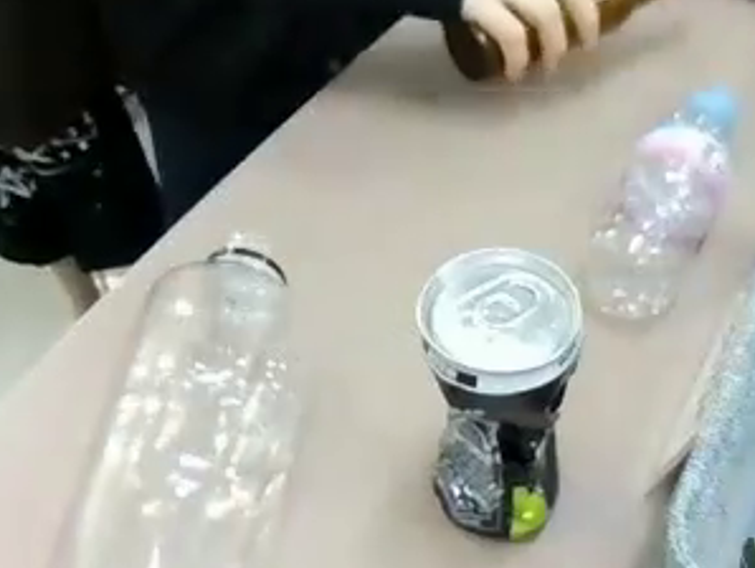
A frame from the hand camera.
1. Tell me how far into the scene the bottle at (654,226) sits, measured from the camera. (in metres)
0.448 metres
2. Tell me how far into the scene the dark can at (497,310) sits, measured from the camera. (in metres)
0.300 metres
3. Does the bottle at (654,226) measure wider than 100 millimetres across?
no
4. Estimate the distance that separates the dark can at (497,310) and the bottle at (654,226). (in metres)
0.179 metres
